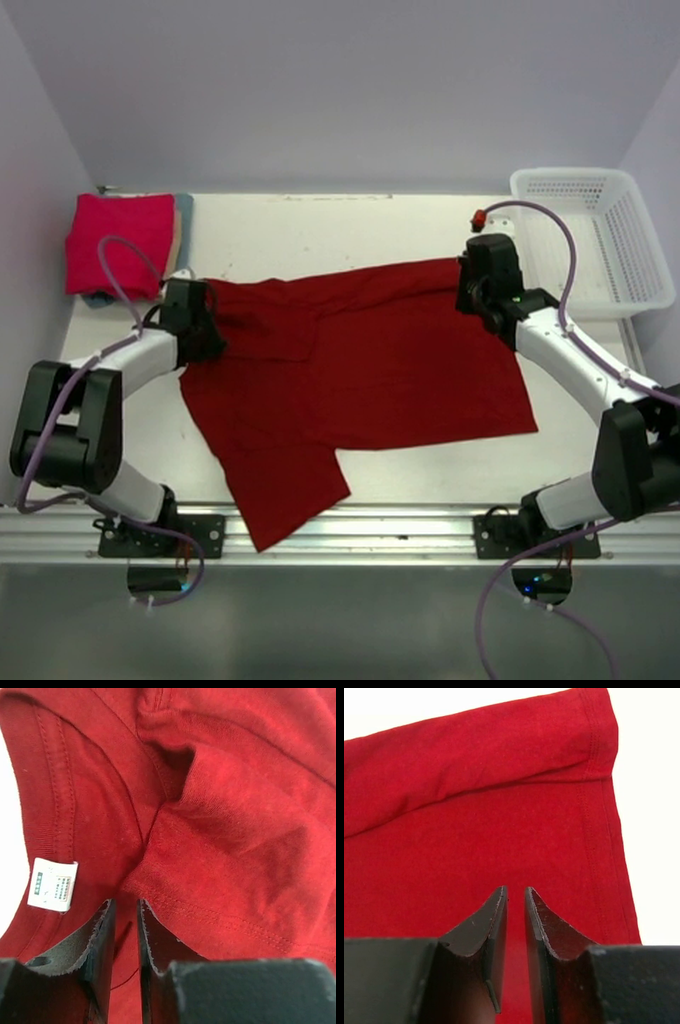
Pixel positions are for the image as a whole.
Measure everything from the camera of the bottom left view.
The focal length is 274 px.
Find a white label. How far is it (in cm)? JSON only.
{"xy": [52, 885], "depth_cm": 14.2}
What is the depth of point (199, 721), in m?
0.140
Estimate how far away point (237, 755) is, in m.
0.150
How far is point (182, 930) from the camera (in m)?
0.165
